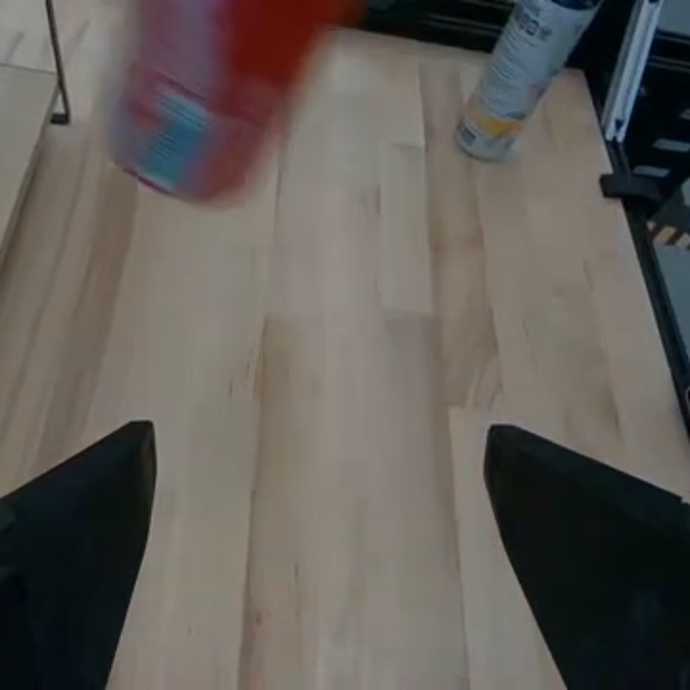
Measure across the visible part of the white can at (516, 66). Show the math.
True span ≈ 5.3 cm
Endpoints: (493, 52), (547, 85)
Span in pixels = √((547 - 493)² + (85 - 52)²) = 63 px
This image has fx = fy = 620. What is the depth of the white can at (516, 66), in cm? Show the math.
Depth = focal length × true span / span in pixels = 620 × 5.3 / 63 = 52.2 cm
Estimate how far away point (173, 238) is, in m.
0.493
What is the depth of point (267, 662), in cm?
35.7
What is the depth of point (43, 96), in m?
0.484
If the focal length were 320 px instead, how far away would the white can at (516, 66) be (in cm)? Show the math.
Depth = focal length × true span / span in pixels = 320 × 5.3 / 63 = 26.9 cm
